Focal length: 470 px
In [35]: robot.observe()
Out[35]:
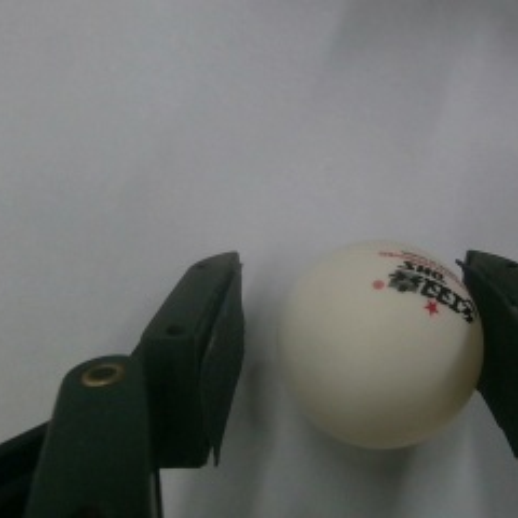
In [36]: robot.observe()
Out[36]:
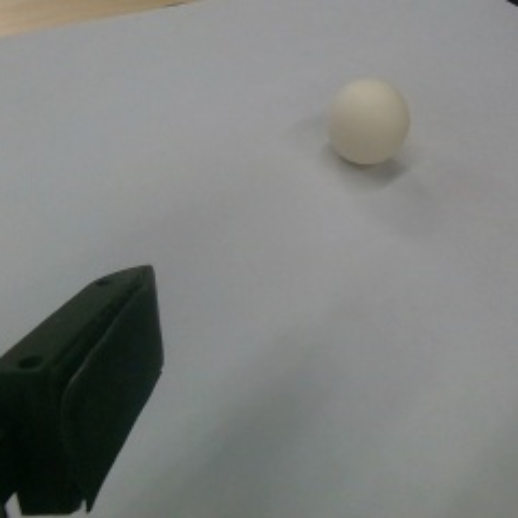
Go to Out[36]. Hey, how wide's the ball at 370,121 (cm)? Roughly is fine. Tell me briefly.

Probably around 4 cm.

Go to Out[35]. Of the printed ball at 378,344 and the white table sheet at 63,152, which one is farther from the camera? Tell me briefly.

The white table sheet is farther.

